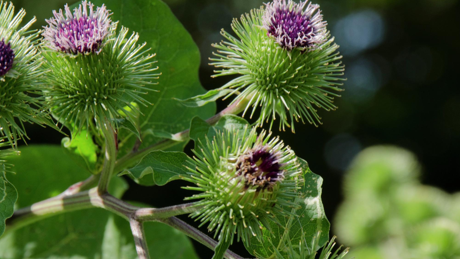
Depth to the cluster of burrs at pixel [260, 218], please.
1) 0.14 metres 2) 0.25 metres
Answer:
2
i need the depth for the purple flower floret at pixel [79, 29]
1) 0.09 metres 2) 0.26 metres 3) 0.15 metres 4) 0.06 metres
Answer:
2
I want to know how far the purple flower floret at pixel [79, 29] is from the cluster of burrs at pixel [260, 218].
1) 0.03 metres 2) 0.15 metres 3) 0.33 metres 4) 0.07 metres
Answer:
4
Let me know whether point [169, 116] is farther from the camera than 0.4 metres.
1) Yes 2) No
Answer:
2
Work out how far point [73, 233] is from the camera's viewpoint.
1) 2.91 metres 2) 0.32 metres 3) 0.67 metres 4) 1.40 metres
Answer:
2
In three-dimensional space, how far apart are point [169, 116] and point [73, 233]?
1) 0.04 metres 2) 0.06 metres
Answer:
2
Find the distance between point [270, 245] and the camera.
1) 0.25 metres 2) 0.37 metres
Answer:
1
